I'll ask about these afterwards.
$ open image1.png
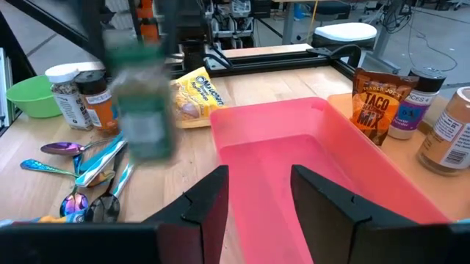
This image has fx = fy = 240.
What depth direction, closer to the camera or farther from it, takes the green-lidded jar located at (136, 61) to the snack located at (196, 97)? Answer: Farther.
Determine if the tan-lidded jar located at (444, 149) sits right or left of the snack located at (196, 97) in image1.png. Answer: Right.
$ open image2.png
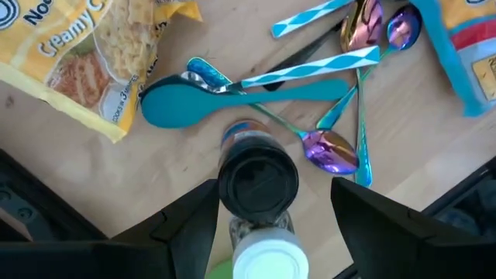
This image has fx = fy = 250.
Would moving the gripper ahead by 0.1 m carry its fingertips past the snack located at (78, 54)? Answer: Yes.
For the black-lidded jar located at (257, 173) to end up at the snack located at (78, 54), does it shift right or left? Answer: Left.
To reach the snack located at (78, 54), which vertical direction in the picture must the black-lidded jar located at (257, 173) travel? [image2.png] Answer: Up.
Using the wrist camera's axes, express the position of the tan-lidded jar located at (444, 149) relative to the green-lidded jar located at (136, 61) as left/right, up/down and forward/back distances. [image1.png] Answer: Right by 0.351 m, down by 0.074 m, forward by 0.141 m.
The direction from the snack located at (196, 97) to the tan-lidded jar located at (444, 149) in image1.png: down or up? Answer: Down.
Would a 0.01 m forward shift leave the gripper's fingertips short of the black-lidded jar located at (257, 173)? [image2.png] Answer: Yes.
